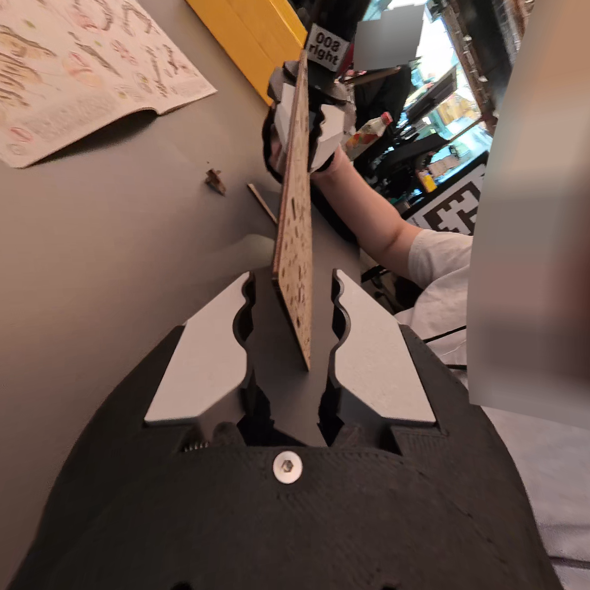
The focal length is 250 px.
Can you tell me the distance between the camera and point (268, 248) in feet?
0.929

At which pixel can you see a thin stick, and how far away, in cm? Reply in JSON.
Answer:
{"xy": [262, 203], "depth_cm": 30.8}

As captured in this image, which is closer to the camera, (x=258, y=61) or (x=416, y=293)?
(x=258, y=61)

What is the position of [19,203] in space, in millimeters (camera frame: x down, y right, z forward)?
(-49, -149, 134)

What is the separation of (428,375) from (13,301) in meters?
0.179

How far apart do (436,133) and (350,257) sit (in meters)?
2.256

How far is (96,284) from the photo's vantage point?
0.144 metres

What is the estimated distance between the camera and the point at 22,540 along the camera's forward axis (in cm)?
9.2

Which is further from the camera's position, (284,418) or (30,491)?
(284,418)

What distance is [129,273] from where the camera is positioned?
0.160 meters

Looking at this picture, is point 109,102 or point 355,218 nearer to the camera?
point 109,102

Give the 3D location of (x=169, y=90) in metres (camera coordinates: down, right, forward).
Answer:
(-0.223, -0.136, 0.270)

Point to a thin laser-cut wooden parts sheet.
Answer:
(295, 230)

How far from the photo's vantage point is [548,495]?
0.719ft

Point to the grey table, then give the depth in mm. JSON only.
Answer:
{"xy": [112, 255], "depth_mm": 157}

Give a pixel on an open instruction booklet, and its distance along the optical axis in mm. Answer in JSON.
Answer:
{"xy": [80, 80], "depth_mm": 176}

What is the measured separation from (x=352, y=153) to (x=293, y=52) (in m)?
0.540

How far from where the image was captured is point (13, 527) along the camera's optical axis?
9.1 cm

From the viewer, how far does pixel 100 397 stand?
12.4cm

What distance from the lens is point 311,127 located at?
25.9 cm

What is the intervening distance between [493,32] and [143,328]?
7373 mm
